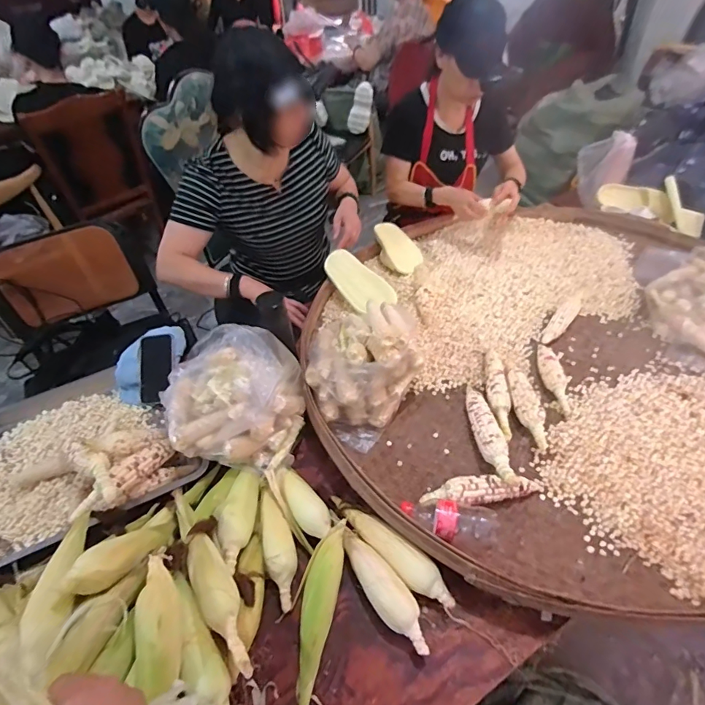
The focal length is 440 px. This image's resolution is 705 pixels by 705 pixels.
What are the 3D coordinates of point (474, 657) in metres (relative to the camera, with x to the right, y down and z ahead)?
(0.181, 0.453, 0.647)

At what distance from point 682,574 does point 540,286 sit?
75.0 cm

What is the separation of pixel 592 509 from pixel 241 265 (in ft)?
3.51

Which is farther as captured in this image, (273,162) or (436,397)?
(273,162)

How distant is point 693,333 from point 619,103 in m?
1.73

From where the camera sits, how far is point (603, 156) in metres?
1.46

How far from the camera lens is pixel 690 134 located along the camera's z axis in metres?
1.85

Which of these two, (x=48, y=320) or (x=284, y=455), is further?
(x=48, y=320)

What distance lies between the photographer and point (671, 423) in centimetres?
88.4

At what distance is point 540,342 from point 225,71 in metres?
0.93

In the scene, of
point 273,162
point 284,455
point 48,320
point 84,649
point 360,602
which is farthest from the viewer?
point 48,320

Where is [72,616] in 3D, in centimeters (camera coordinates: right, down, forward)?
(-38.3, 36.1, 59.5)

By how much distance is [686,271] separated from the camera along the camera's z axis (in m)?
1.12

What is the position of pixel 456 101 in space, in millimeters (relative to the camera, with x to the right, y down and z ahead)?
(301, -727, 1258)

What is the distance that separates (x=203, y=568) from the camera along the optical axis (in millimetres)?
662

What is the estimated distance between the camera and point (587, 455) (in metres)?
0.85

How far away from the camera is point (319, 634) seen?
0.65 meters

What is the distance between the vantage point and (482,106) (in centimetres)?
128.0

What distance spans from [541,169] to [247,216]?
1921 millimetres

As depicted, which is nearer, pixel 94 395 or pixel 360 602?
pixel 360 602

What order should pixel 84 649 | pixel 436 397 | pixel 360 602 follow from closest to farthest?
pixel 84 649 < pixel 360 602 < pixel 436 397

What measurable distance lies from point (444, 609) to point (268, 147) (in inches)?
40.13

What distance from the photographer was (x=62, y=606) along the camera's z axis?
596mm
